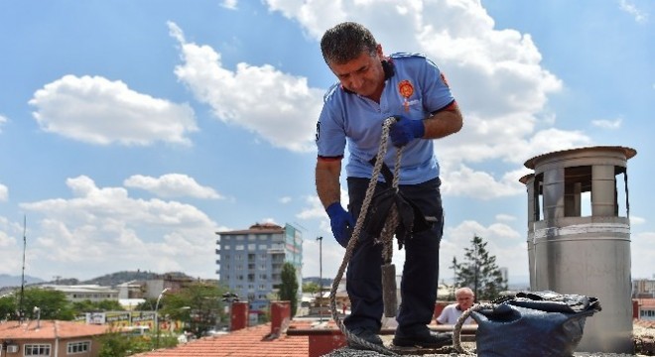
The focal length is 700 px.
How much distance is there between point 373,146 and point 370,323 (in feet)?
2.64

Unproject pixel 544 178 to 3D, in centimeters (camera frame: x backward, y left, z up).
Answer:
(-404, -126, 0)

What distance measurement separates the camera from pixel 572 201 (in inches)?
160

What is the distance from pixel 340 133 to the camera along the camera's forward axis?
3244 mm

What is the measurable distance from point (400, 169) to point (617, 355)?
47.5 inches

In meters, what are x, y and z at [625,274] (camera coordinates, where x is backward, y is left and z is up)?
(-3.68, -1.58, -0.51)

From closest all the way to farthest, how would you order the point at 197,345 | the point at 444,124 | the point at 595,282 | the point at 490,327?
the point at 490,327, the point at 444,124, the point at 595,282, the point at 197,345

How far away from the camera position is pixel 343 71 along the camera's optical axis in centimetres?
294

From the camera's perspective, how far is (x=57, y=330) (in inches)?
2035

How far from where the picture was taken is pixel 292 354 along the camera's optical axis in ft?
45.6

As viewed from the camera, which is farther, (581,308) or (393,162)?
(393,162)

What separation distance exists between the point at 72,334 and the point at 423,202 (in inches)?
2169

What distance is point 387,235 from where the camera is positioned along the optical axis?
117 inches

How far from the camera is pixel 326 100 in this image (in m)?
3.28

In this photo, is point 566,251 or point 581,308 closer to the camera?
point 581,308

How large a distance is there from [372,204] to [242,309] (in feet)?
83.2

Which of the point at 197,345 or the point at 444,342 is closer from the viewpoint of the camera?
the point at 444,342

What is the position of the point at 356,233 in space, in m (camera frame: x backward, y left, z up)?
(-2.77, -0.12, -0.22)

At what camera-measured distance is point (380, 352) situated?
2742 millimetres

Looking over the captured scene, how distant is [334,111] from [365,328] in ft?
3.25

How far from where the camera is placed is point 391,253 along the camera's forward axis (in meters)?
3.12

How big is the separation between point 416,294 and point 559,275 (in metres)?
0.92

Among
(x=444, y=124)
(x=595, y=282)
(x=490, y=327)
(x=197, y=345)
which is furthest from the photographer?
(x=197, y=345)
